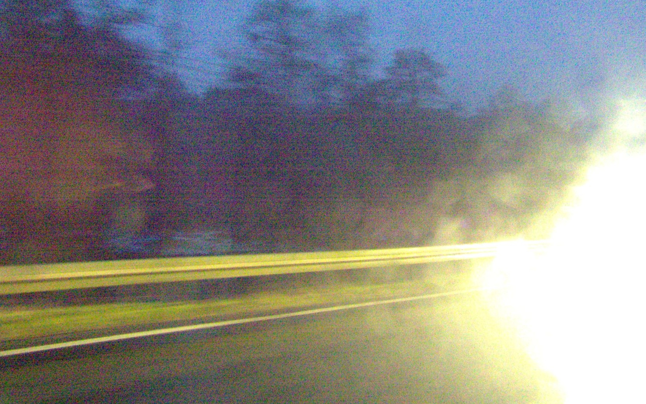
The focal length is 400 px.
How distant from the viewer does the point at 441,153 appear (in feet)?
131

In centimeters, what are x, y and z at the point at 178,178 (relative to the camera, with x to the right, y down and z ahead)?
(-1231, -191, 3438)

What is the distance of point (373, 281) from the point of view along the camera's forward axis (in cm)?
4204

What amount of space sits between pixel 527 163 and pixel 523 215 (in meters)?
10.8

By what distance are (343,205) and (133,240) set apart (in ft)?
60.5

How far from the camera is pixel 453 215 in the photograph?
40.7m

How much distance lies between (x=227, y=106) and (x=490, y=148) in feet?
102

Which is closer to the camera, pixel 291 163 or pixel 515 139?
pixel 291 163

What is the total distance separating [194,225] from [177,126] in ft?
82.4

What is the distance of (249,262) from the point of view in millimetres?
6004

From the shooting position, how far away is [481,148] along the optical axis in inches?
1723

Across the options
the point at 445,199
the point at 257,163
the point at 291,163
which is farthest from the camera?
the point at 445,199

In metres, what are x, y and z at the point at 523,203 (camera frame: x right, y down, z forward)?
(25.05, 0.20, 50.67)

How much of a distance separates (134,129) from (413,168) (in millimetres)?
28140

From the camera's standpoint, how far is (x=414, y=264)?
25.4ft

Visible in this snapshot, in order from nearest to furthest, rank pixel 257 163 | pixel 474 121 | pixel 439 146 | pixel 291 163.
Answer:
pixel 257 163 < pixel 291 163 < pixel 439 146 < pixel 474 121

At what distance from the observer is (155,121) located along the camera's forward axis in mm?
26442

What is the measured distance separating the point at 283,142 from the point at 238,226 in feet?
41.0

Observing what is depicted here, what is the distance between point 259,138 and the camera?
21.6 meters

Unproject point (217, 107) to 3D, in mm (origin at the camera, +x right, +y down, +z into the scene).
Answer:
(-6702, -5740, 25501)

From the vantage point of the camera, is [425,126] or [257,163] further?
[425,126]

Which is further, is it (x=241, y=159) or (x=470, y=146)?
(x=470, y=146)

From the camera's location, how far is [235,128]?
2269cm
